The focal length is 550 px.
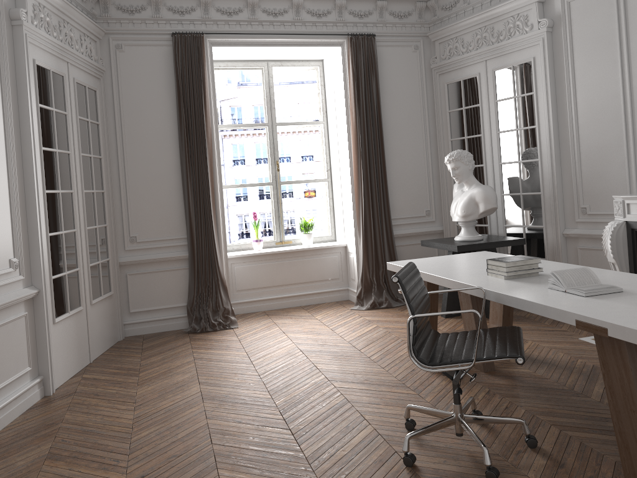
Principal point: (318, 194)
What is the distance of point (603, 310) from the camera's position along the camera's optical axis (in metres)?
2.39

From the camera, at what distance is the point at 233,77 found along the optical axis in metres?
9.59

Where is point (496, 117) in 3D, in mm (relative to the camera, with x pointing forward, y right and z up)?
(5863, 1894, 814)

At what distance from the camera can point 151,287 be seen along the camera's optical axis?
577cm

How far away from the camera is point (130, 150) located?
5.73 meters

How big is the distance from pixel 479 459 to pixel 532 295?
33.0 inches

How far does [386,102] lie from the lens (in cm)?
654

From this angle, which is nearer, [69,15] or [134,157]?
[69,15]

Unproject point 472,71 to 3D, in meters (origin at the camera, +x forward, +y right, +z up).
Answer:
(6.11, 1.71, 1.37)

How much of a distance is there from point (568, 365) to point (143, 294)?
4052 mm

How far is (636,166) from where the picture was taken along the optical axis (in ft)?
15.5

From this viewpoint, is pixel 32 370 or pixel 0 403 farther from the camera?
pixel 32 370

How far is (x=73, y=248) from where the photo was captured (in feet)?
15.2

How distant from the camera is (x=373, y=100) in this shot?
6.35 metres

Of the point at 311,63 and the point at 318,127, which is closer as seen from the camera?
the point at 311,63

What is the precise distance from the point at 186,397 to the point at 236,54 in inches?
159

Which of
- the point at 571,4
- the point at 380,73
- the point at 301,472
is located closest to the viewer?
the point at 301,472

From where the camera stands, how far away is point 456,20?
629 cm

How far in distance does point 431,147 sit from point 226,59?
2.71 m

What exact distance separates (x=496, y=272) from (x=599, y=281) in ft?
2.05

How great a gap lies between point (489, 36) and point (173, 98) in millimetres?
3430

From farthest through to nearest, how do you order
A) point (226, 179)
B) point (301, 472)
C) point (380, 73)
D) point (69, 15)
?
point (226, 179)
point (380, 73)
point (69, 15)
point (301, 472)

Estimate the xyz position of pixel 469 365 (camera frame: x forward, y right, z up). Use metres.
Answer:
(2.53, 0.70, -0.78)
